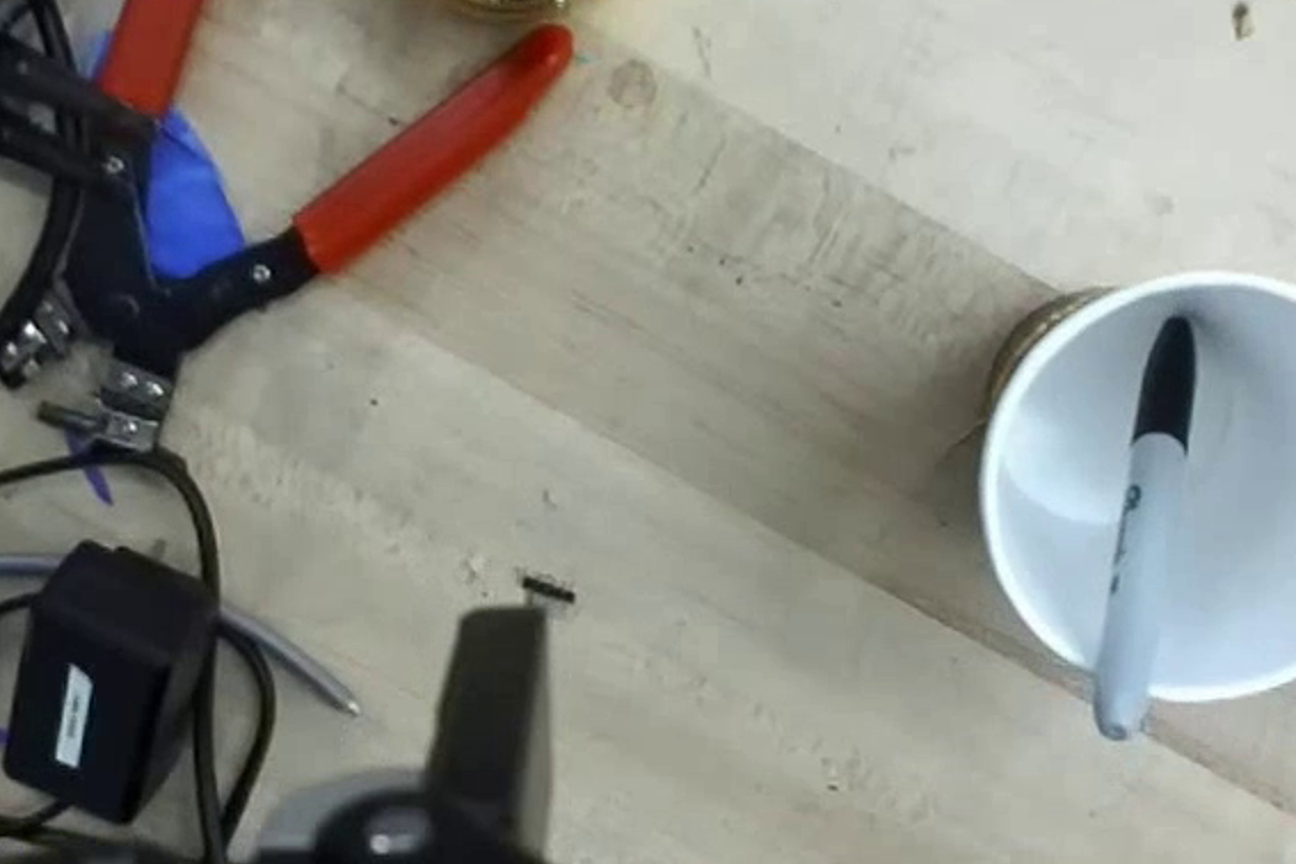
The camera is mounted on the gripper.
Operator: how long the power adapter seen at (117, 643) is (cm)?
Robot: Approx. 7.1 centimetres.
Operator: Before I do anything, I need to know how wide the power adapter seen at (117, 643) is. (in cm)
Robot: Approx. 4.3 centimetres.
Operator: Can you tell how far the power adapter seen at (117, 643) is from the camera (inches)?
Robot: Approx. 16.5 inches.
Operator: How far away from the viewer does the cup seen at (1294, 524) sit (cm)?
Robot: Approx. 37.9 centimetres.
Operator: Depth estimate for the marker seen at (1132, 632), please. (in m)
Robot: Approx. 0.339 metres.
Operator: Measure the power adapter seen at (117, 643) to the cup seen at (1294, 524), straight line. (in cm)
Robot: Approx. 28.4 centimetres.
